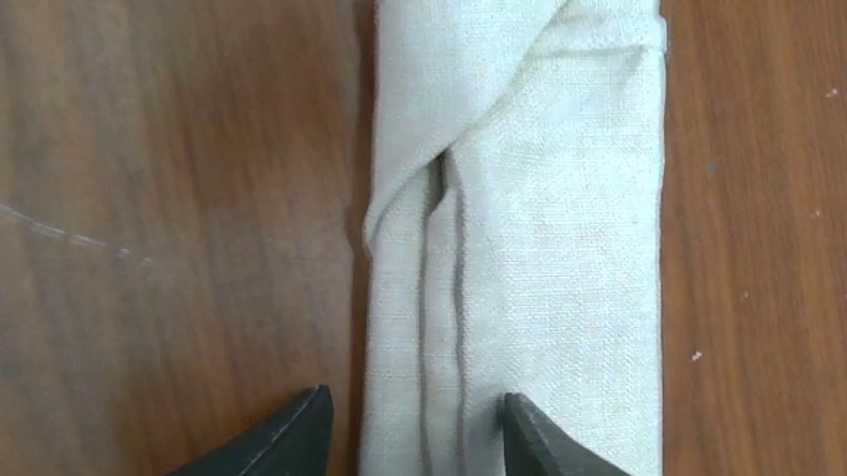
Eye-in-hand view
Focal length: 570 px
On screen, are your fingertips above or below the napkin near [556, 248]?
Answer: below
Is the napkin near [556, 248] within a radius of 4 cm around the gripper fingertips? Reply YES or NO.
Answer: NO
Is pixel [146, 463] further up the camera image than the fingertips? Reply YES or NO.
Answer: NO
